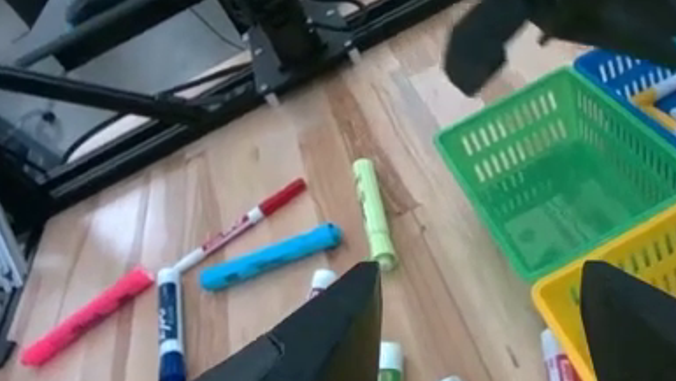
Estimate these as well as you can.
- Need the closer of the point at (411, 43) and the point at (424, 136) to the camera.
- the point at (424, 136)
- As seen in the photo, which lies farther from the camera: the point at (627, 113) or the point at (524, 81)?
- the point at (524, 81)
- what is distance of the point at (239, 327) to the camera
- 44.1 centimeters
- What's the z-distance of the point at (211, 362) from the camera?
- 43.0 centimeters
